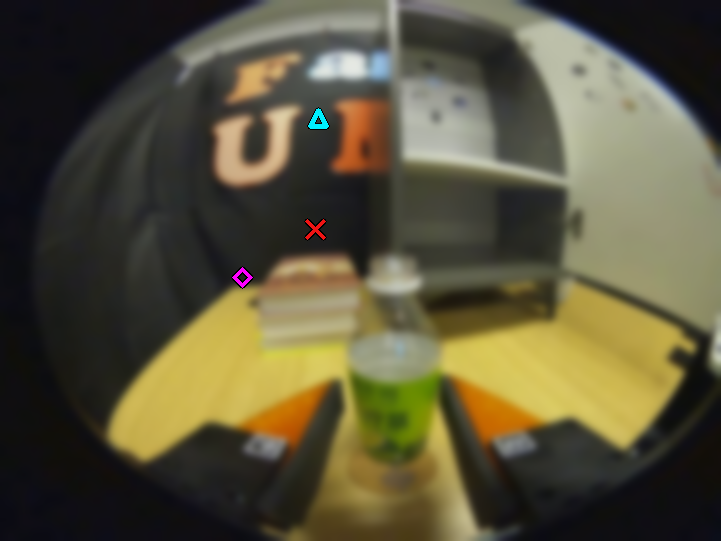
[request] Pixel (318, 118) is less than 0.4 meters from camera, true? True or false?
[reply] False
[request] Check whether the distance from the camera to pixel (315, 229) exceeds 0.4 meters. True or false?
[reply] True
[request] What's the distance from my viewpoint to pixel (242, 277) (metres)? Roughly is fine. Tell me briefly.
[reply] Somewhere near 0.80 meters.
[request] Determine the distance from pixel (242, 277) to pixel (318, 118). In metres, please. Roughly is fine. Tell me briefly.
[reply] ~0.67 meters
